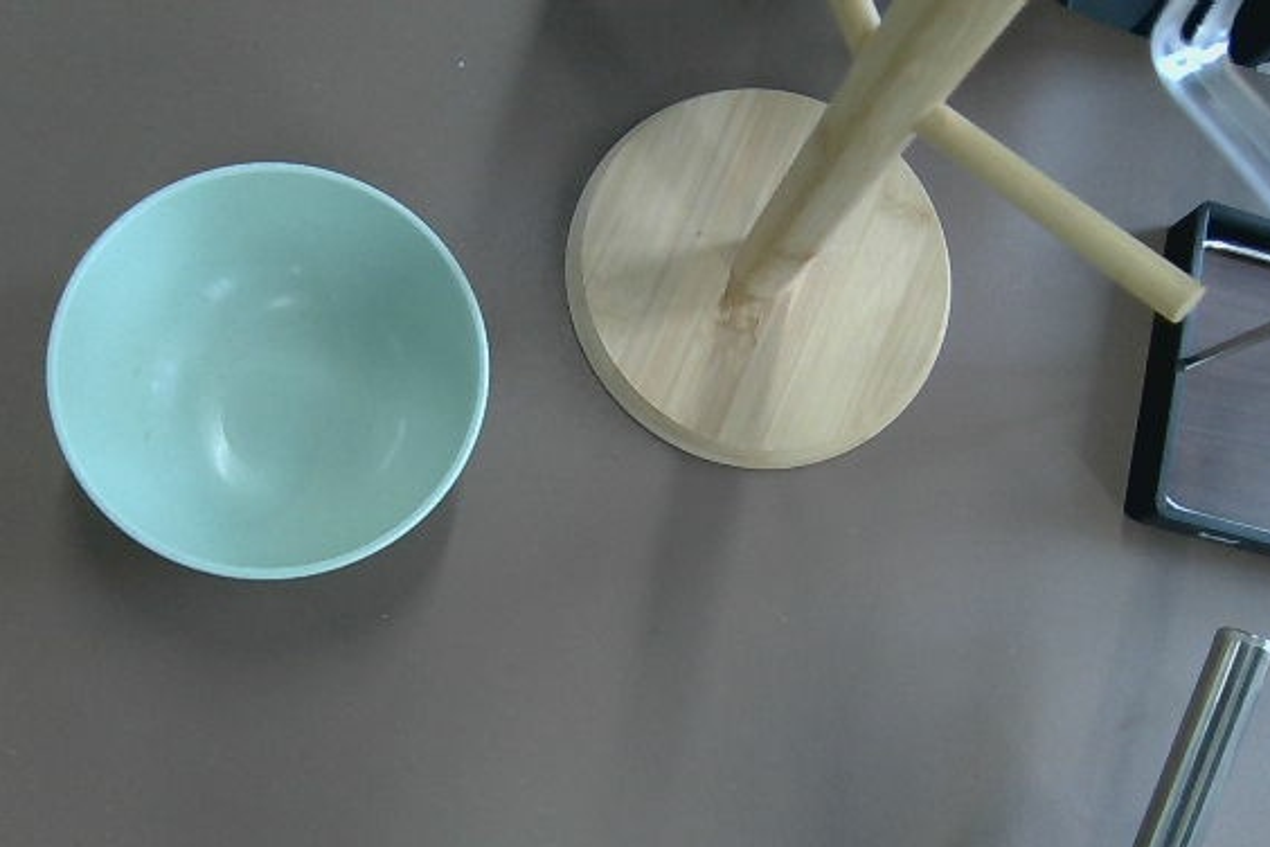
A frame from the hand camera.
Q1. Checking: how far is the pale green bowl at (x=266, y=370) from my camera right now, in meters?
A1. Estimated at 0.370 m.

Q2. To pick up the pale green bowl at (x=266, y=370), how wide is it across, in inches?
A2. I'd put it at 5.3 in.

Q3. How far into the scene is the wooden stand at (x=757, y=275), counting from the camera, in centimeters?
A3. Looks like 37.8 cm.

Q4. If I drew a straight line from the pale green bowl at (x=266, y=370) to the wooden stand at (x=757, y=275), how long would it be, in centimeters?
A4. Estimated: 18.0 cm.

